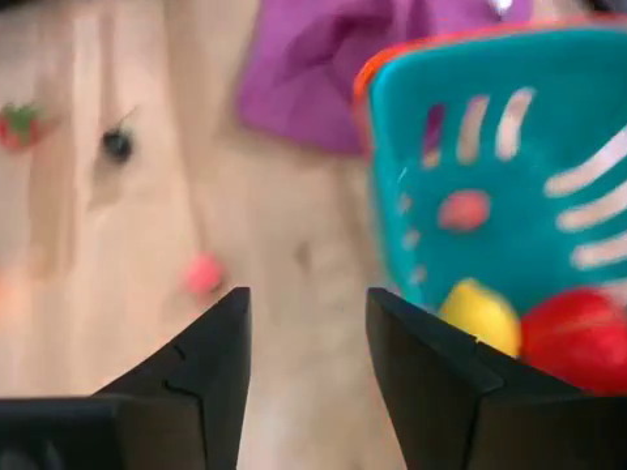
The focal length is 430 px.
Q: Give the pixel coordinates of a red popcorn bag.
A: I can't see the red popcorn bag here.
Q: Any red pepper in view?
A: yes
Q: You're trying to reach the yellow lemon seen at column 477, row 313. Move left or right?
A: In this image, the yellow lemon seen at column 477, row 313 sits on the gripper's right.
